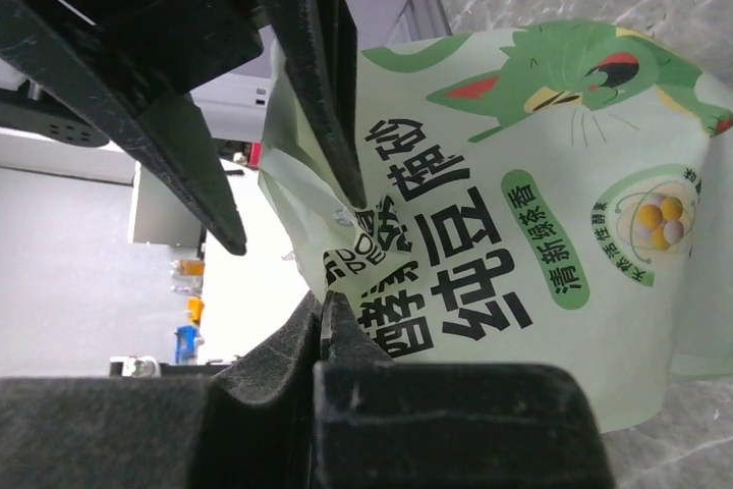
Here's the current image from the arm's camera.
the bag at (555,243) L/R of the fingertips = right
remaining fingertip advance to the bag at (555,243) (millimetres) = 8
